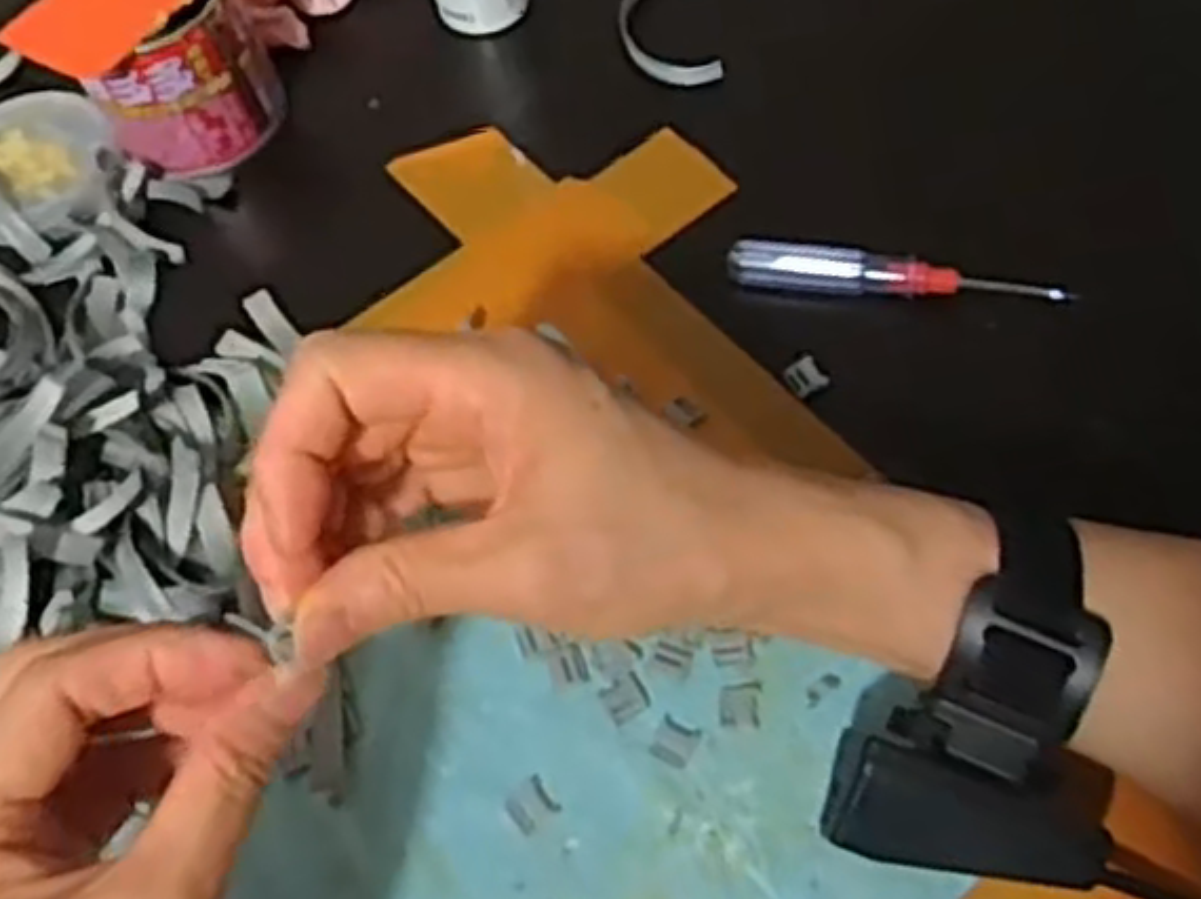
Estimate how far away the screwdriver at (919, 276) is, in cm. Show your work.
Edge pixels: (727, 264), (1069, 292)
Real size across the view ≈ 12.2 cm
Size in the image = √((1069 - 727)² + (292 - 264)²) = 343 px
Focal length ≈ 1380 px
Depth = focal length · real size / size in the image = 1380 · 12.2 / 343 = 49.1 cm
